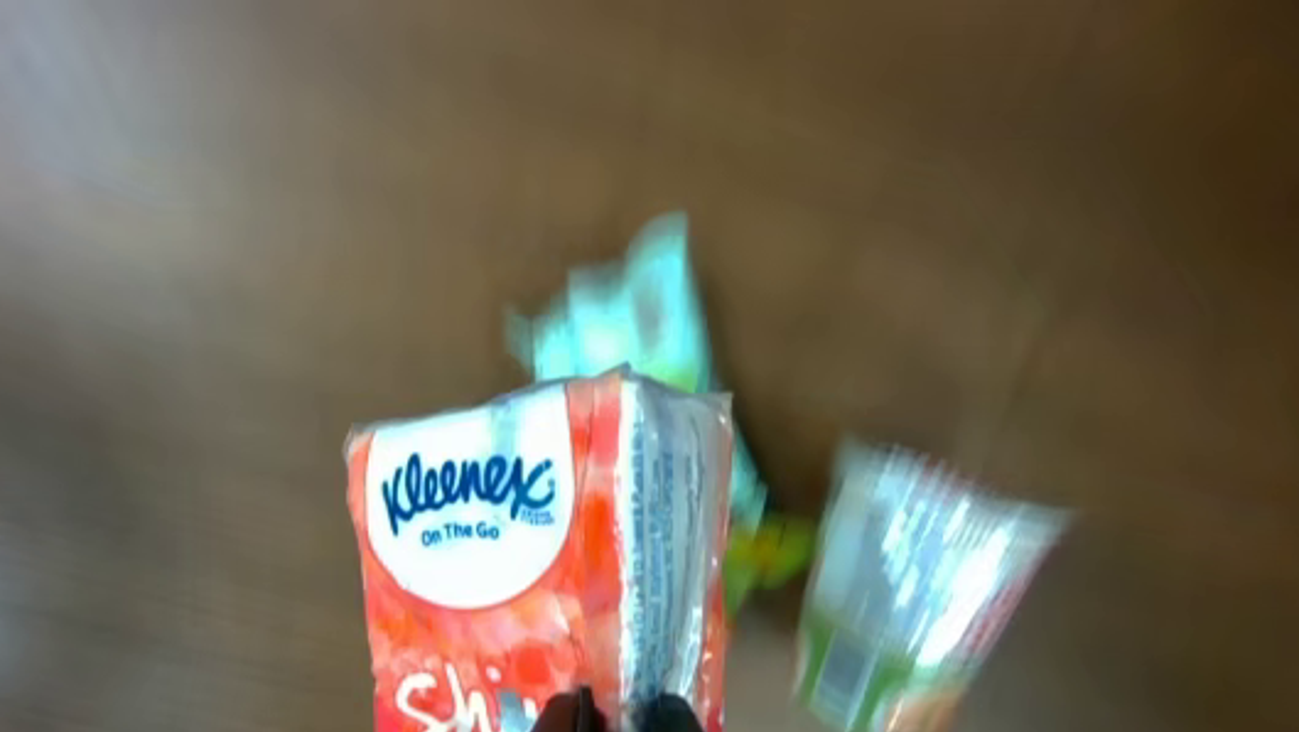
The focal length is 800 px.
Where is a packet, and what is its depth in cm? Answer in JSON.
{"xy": [931, 544], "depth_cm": 29.3}
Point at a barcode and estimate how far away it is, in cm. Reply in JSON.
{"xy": [843, 671], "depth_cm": 32.0}
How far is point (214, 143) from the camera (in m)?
0.328
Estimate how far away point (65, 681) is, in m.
0.349
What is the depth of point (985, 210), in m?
0.368
